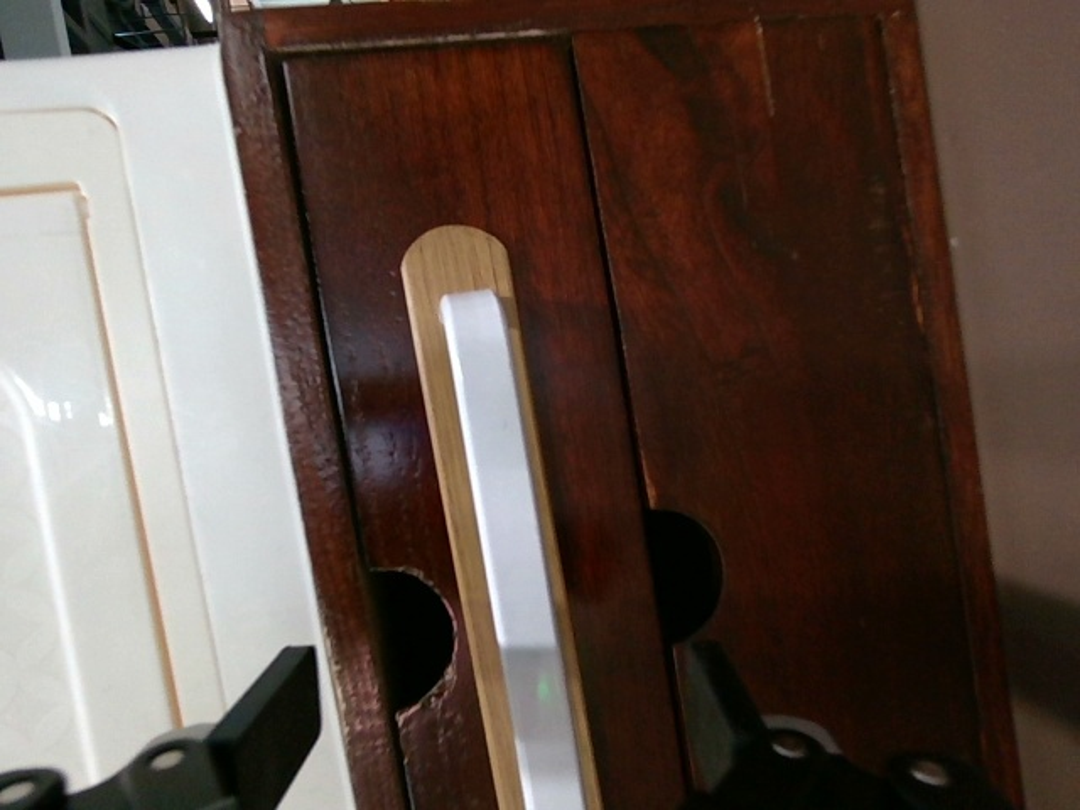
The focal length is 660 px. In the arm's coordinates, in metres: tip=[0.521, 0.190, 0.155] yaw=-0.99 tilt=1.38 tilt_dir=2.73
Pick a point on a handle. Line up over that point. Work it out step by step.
Handle: pixel (508, 540)
Spot straight below the gripper: (1018, 508)
Error right in the image ≈ -0.005 m
Error up in the image ≈ 0.027 m (measured in the arm's xy plane; from this camera angle, the point appears below the landing spot)
Image right, in the arm's axes = (cos(yaw), sin(yaw)) = (cos(-0.99), sin(-0.99)) = (0.549, -0.836)
Image up, in the arm's axes = (-sin(yaw), cos(yaw)) = (0.836, 0.549)
Move = error right * image right + error up * image up = -0.005 * (0.549, -0.836) + 0.027 * (0.836, 0.549) = (0.020, 0.019) m
New position = tip + move = (0.521, 0.190) + (0.020, 0.019) = (0.541, 0.209) m
Length of the move = sqrt(0.020^2 + 0.019^2) = 0.028 m
Already lined up (within 0.02 m)? 0.028 >= 0.02, so no
